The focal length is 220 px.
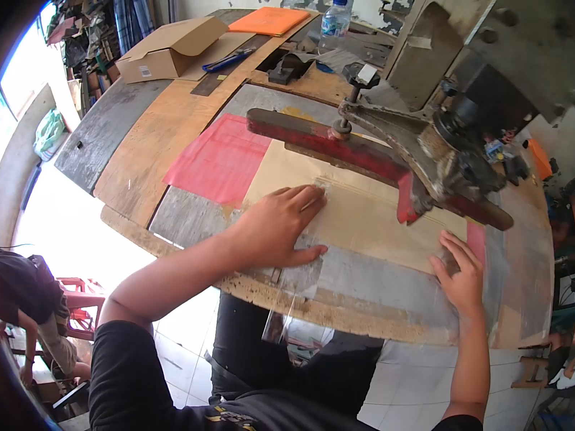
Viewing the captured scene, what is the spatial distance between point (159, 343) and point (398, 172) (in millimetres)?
1434

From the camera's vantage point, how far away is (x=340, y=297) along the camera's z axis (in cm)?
31.3

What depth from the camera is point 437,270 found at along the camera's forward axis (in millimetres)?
320

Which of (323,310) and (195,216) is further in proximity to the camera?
(195,216)

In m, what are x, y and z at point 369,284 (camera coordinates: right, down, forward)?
(0.128, 0.110, 0.323)

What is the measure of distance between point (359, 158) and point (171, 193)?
1.045 ft

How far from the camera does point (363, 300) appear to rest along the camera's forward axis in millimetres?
314

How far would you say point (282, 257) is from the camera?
0.298m

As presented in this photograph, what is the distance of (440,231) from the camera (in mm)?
356

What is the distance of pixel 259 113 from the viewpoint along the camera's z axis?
0.278 metres

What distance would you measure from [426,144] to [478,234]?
1.128 feet

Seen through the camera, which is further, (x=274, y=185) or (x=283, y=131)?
(x=274, y=185)

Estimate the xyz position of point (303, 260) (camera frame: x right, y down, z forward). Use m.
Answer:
(0.022, 0.064, 0.311)

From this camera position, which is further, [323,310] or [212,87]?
[212,87]

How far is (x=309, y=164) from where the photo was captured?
1.278 feet

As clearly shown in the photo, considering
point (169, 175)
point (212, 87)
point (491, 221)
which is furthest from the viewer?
point (212, 87)

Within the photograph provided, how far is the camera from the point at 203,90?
0.458 metres

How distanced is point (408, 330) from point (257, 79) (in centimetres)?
63.1

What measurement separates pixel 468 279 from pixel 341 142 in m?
0.309

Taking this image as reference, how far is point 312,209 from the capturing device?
0.324 meters

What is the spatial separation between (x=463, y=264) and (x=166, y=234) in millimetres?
506

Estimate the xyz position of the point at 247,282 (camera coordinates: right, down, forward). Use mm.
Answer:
(-63, 100, 321)

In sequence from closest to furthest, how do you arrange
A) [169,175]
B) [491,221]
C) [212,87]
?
[491,221] < [169,175] < [212,87]
